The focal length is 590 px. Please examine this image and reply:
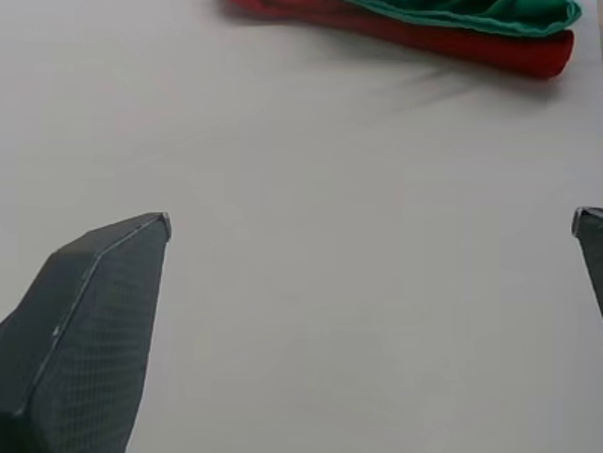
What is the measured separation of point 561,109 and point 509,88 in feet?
0.103

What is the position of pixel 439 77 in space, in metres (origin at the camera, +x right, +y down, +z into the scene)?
(0.079, -0.085, 0.331)

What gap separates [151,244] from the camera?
3.70 inches

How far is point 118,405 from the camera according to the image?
0.250ft

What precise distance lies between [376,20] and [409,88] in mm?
65

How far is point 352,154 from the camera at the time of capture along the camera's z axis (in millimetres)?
259

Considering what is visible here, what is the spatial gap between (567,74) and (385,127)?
16.3cm

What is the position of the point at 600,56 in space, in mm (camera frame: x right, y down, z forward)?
(210, -119, 402)

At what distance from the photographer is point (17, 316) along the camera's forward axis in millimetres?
65

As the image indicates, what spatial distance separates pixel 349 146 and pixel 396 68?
92mm

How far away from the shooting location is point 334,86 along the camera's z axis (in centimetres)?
30.3

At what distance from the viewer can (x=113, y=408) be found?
74mm

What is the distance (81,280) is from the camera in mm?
69

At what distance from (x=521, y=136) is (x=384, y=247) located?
128 mm

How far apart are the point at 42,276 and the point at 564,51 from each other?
343 mm

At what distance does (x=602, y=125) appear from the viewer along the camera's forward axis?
323 mm

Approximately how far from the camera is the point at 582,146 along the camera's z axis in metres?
0.302

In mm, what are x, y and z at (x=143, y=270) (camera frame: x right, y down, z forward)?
(-24, 6, 89)
